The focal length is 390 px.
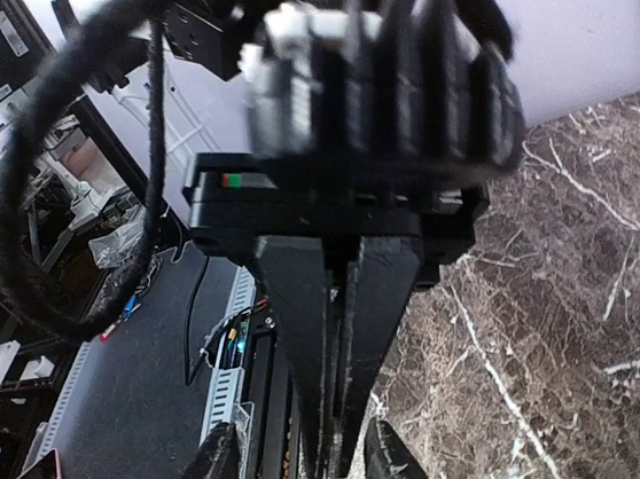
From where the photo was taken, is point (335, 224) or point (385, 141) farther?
point (335, 224)

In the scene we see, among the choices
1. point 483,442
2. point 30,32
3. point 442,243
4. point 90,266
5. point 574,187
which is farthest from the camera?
point 90,266

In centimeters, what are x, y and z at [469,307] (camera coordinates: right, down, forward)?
(15.9, 7.2, 39.2)

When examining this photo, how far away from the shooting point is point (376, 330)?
10.9 centimetres

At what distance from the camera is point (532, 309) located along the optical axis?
0.353 metres

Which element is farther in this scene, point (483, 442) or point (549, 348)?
point (549, 348)

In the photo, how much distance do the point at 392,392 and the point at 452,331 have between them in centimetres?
8.7

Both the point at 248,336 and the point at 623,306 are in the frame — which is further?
the point at 248,336

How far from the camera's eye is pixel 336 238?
112mm

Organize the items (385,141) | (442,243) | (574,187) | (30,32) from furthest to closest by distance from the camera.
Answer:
1. (30,32)
2. (574,187)
3. (442,243)
4. (385,141)

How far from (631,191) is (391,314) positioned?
0.468 m

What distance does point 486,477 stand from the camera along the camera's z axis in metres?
0.261

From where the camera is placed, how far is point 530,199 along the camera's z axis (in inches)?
18.09

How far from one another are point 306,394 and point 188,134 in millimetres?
380

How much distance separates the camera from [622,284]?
318 millimetres

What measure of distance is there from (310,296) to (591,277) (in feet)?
1.216

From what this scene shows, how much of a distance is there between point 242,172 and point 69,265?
11.789 feet

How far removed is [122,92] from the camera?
1.213 feet

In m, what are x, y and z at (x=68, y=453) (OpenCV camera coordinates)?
(-0.383, 0.331, 0.455)

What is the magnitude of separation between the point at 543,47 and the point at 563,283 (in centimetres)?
42.2

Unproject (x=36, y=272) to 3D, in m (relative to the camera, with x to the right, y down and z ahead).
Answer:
(-2.395, 0.278, 2.716)

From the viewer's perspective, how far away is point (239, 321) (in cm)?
52.8

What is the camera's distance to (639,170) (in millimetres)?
399
